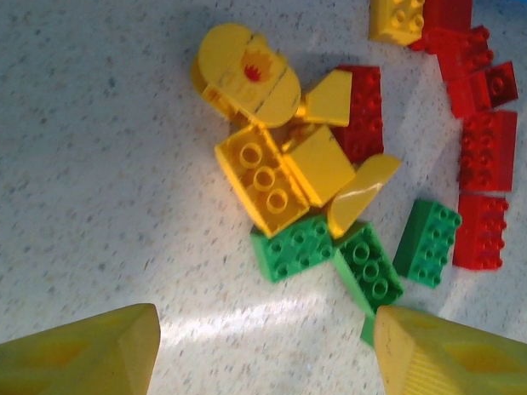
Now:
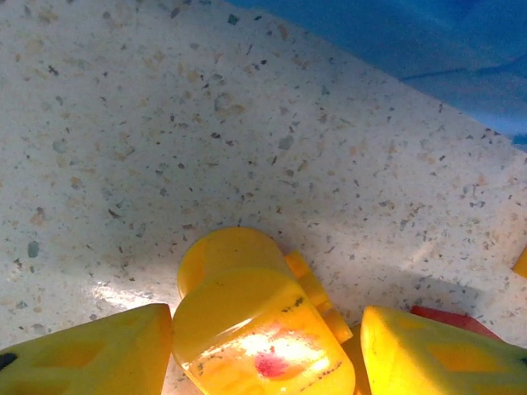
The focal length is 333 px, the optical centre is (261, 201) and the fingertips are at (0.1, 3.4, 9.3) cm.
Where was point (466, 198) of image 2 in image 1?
[323, 3]
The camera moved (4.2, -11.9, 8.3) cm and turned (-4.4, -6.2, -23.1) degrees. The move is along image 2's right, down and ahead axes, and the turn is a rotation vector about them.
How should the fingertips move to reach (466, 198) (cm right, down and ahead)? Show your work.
Same point in image 1: (323, 3)
Lens distortion: small
With the camera's turn undone = (323, 3) rotated by (4.4, 6.2, 23.1) degrees = (450, 11)
Disparity in y = 11 − 198 = -187 px
Pixels from centre = 11 − 201 = -190 px
Depth = (focal length × move down − pixels from centre × move ahead) / disparity = (333 × (-11.9) − (-190) × 8.3) / (-187) = (-3962.7 − (-1577)) / (-187) = -2385.7 / (-187) = 12.8 cm
Right of the camera ≈ 8.1 cm
Down from the camera ≈ -0.1 cm
Offset = (right, down, depth) − fingertips = (8.1, -0.1, 12.8) − (0.1, 3.4, 9.3) = (8.0, -3.5, 3.5) cm
Would the fingertips close on that exact spot? no
